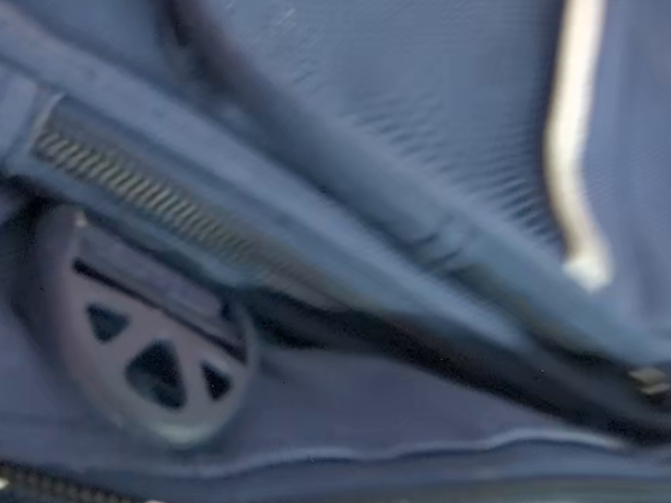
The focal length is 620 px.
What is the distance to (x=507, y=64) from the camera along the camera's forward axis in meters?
0.141

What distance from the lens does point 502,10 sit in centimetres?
14.6

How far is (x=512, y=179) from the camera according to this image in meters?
0.125

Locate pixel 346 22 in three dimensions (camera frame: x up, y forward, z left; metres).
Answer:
(0.039, 0.112, -0.001)

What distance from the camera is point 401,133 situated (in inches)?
4.32

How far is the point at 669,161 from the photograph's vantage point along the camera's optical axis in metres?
0.163

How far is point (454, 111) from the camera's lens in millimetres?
122

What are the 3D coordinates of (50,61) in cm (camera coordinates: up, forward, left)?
(2.4, 7.6, 3.9)

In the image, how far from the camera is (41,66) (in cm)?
7.6

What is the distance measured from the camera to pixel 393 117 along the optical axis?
0.360ft

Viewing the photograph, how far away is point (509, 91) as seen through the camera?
0.452ft

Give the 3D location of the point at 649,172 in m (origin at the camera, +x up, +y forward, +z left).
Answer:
(0.018, 0.155, -0.066)
